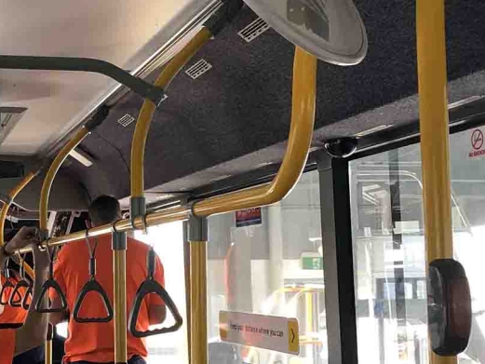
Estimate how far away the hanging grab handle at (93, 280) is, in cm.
425.8
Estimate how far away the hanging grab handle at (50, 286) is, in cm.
477.0
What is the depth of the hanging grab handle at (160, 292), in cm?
338.7
